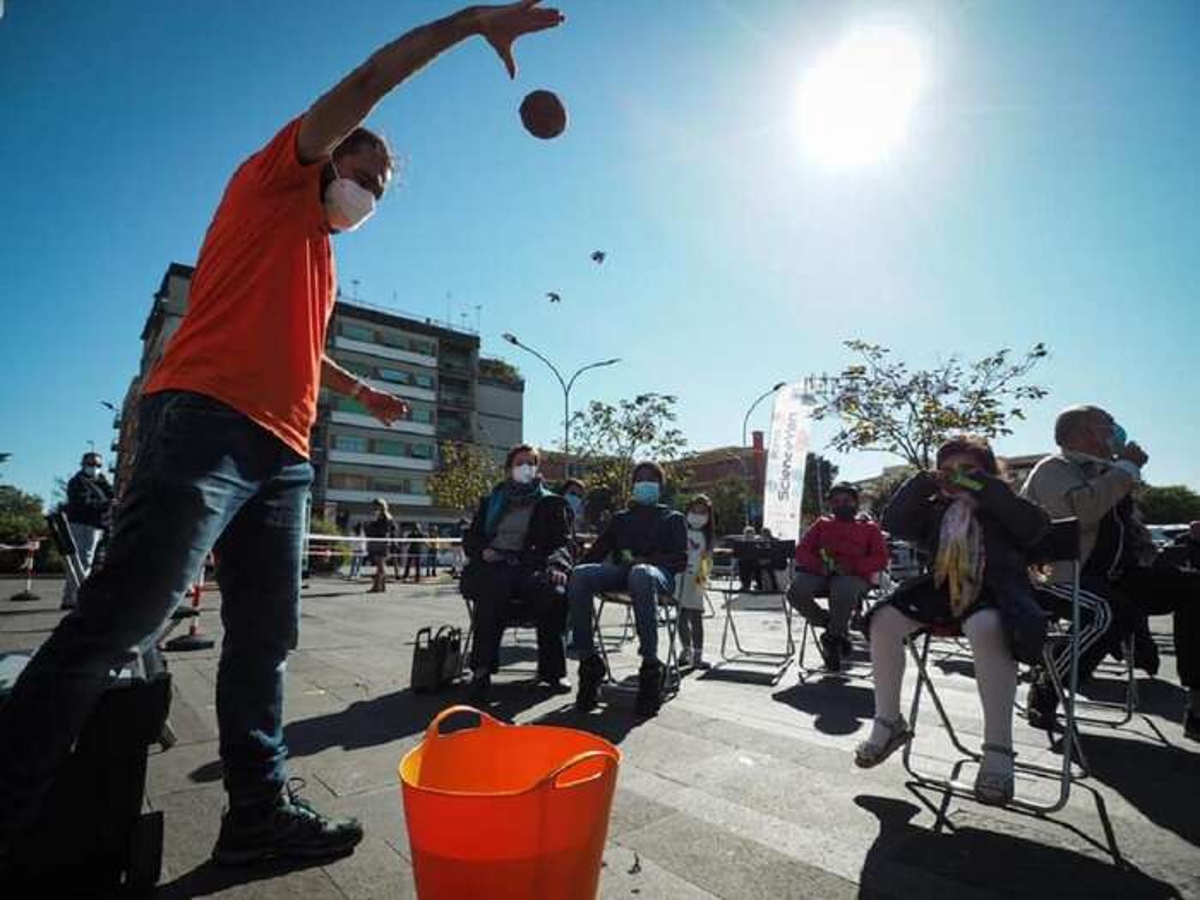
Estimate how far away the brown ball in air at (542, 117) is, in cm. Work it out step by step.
Endpoints: (543, 89), (543, 140)
Real size ≈ 21.3 cm
Size in pixels = 140 − 89 = 51 px
Focal length ≈ 630 px
Depth = focal length × real size ÷ size in pixels = 630 × 21.3 ÷ 51 = 263.1 cm
